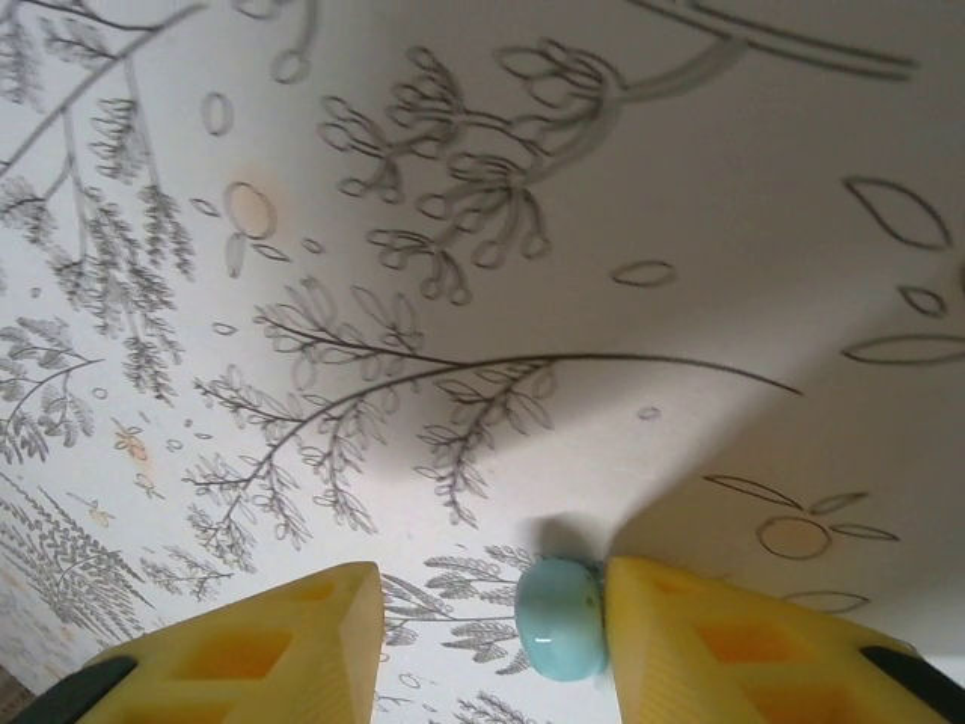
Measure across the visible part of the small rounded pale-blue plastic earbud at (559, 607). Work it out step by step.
Physical span ~ 2.0 cm
Endpoints: (555, 557), (565, 681)
Span in pixels = sqrt((565 - 555)**2 + (681 - 557)**2) = 124 px
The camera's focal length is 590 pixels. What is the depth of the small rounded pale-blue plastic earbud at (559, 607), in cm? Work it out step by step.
Depth = focal length * physical span / span in pixels = 590 * 2.0 / 124 = 9.5 cm
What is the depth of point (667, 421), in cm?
7.6
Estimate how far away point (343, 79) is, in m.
0.070
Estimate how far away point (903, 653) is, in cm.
6.1
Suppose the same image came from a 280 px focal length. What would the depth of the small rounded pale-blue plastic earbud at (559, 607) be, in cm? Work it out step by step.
Depth = focal length * physical span / span in pixels = 280 * 2.0 / 124 = 4.5 cm
